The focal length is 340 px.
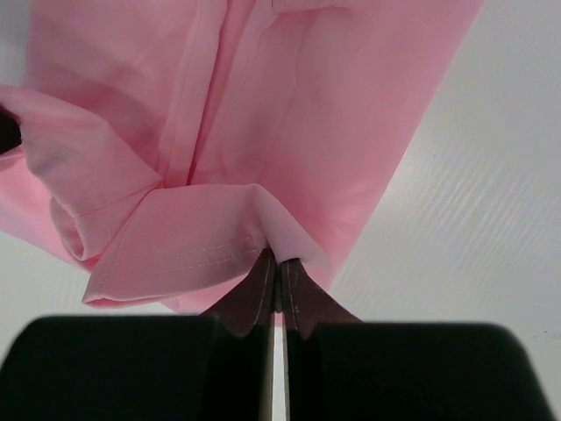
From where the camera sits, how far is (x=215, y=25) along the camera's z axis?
19.5cm

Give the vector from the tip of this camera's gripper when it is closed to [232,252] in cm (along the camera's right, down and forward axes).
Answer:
(-2.1, 0.1, 1.5)

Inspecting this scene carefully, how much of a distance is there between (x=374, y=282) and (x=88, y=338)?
0.243 m

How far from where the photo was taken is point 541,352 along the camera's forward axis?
276 millimetres

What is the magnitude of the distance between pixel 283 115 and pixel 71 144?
0.389 ft

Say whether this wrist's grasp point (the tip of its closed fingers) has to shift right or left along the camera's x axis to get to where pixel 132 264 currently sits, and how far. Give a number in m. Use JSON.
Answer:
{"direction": "left", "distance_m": 0.071}

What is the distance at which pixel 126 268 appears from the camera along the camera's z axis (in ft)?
0.545

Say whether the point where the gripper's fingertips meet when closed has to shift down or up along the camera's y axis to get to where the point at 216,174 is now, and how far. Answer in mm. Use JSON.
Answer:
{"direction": "up", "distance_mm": 43}

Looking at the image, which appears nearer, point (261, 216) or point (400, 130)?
point (261, 216)

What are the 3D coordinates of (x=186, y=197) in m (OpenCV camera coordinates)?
(-0.051, -0.009, 0.186)

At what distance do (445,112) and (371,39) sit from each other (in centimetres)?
6.4

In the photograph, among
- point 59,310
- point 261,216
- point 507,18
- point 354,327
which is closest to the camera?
point 354,327

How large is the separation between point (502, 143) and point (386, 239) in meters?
0.096

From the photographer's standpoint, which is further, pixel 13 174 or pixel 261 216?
pixel 13 174

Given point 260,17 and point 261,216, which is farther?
point 260,17

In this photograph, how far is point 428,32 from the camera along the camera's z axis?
0.631ft

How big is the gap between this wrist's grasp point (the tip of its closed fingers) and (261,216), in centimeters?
1.9

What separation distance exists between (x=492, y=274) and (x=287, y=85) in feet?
0.659

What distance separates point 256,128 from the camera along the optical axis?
0.709 ft

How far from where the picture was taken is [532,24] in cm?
19.3

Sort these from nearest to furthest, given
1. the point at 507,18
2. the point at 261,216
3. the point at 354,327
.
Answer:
1. the point at 354,327
2. the point at 261,216
3. the point at 507,18

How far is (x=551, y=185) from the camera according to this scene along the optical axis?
22.5 cm

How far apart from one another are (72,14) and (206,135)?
99 mm

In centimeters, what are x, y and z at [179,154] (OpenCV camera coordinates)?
(-6.4, -3.8, 21.7)

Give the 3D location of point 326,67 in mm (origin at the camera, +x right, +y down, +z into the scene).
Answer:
(27, -87, 201)

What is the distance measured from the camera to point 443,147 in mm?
217

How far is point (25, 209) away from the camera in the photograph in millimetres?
219
